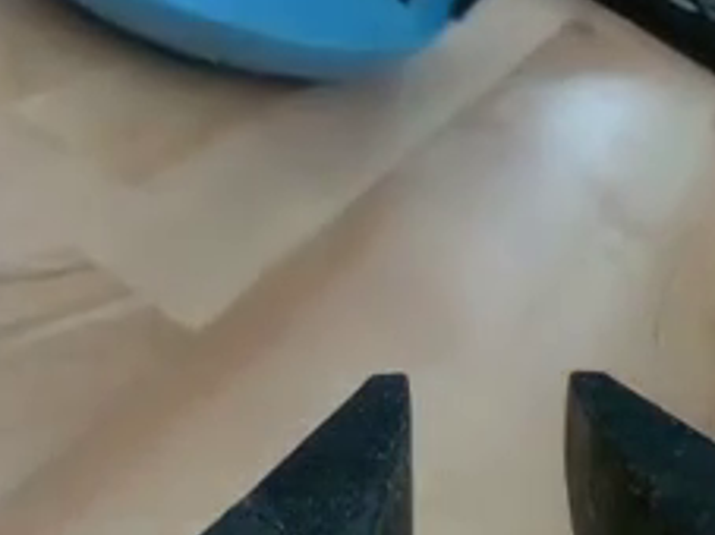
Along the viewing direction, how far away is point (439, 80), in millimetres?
That's 417 millimetres.

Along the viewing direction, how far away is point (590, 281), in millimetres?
That's 348 millimetres.

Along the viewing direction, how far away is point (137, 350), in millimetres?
That's 248 millimetres.

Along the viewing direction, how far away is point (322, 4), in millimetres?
That's 412 millimetres.

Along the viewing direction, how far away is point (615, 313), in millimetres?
That's 340 millimetres.

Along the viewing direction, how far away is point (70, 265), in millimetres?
That's 261 millimetres.

